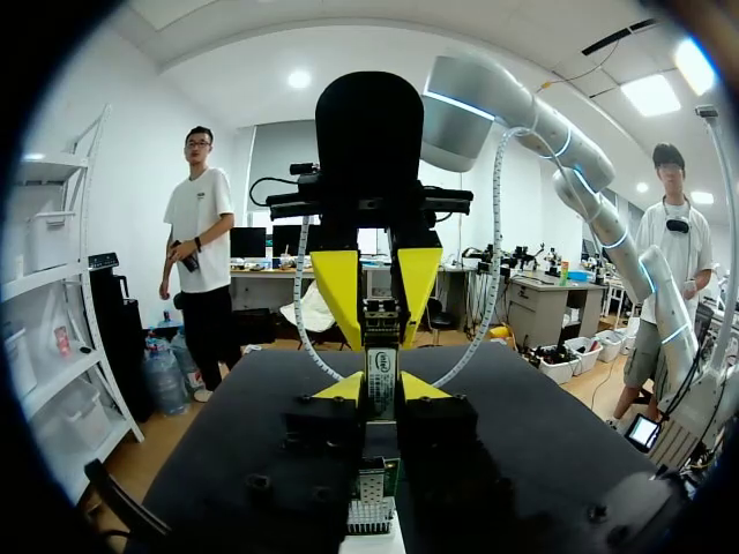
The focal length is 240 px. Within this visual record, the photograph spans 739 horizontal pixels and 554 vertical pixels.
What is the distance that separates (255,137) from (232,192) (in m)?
0.832

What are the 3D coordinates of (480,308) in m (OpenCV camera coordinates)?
(1.072, 0.283, 2.441)

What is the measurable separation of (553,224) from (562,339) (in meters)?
2.202

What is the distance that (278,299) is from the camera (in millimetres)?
2806

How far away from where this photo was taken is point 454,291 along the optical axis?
2.714m

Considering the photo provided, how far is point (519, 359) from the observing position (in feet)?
1.686

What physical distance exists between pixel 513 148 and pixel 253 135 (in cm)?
369.6

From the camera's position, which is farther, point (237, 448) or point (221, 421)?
point (221, 421)

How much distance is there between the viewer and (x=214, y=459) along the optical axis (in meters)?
0.199

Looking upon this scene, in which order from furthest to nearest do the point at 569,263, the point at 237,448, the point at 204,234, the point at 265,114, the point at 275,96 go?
the point at 569,263 → the point at 265,114 → the point at 275,96 → the point at 204,234 → the point at 237,448

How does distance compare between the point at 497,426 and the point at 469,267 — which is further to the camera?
the point at 469,267

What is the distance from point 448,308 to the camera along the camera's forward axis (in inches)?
111.12

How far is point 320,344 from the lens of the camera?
7.214 ft

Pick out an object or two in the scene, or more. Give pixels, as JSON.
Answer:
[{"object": "optical module", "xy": [380, 373]}]

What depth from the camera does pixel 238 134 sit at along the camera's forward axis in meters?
2.522

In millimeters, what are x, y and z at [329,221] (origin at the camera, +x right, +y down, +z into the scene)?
(-36, -44, 167)

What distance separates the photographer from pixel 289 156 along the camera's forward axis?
2.708m

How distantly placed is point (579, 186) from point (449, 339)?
7.430 ft
